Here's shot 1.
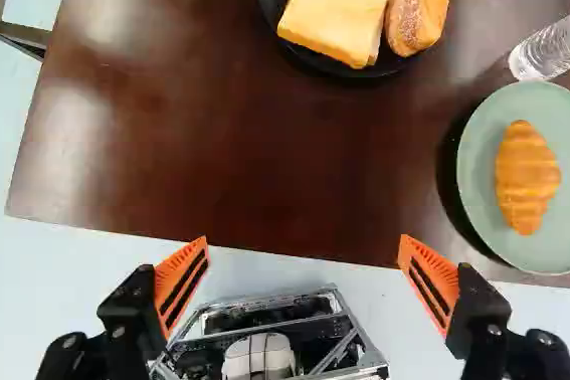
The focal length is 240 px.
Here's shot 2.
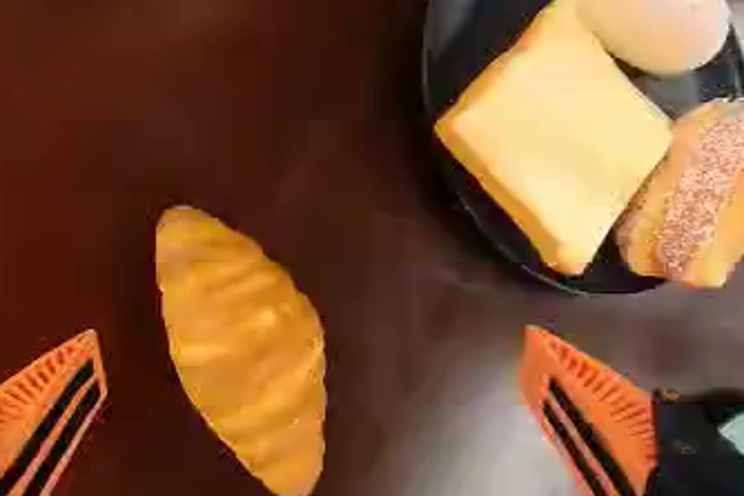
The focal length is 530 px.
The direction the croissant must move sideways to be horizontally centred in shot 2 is right.
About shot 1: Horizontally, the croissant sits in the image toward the right.
